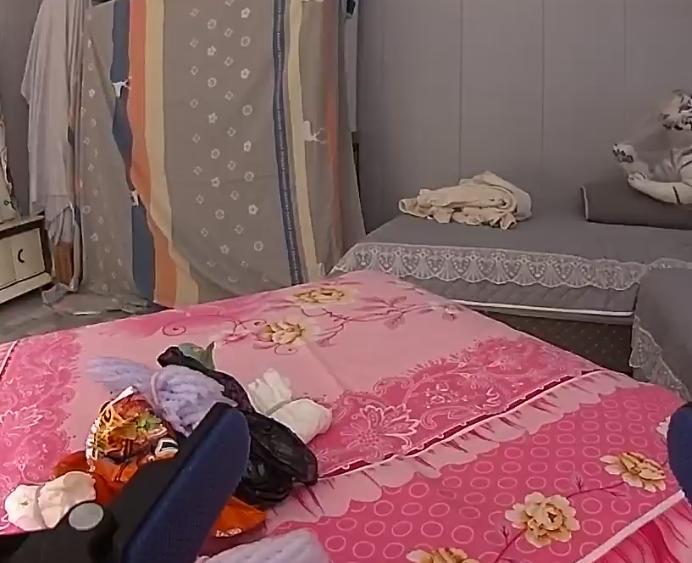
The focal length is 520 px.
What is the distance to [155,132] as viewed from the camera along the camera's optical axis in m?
2.397

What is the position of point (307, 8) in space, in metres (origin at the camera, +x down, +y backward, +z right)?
(-1.133, -1.983, -0.207)

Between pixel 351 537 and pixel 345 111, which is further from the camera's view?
pixel 345 111

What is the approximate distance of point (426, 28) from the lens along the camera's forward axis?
2.311 m

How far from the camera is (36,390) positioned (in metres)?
0.545

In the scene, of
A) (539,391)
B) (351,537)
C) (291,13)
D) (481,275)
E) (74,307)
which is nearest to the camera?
(351,537)

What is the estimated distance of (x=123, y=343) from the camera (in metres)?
0.685

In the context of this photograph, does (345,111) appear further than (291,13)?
Yes

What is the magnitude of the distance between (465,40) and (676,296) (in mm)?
1696

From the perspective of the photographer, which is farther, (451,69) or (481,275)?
(451,69)

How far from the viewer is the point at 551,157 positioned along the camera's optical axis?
226.7 centimetres

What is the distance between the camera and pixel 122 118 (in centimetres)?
245.2

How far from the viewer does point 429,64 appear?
7.726ft

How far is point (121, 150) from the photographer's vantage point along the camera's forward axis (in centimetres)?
250.0

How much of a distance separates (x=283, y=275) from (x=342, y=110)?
2.515 ft

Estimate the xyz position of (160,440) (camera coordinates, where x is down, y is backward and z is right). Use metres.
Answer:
(0.107, -0.331, -0.131)

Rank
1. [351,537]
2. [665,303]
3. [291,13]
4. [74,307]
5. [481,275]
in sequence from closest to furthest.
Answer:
[351,537] < [665,303] < [481,275] < [291,13] < [74,307]

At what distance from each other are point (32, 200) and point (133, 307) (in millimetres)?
1101

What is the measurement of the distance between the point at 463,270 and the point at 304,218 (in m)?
0.875

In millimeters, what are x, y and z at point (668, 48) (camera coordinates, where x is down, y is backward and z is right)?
(-1108, -1922, 1468)

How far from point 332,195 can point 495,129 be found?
33.55 inches

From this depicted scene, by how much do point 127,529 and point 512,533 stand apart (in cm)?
29.5

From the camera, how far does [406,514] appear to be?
33.9cm
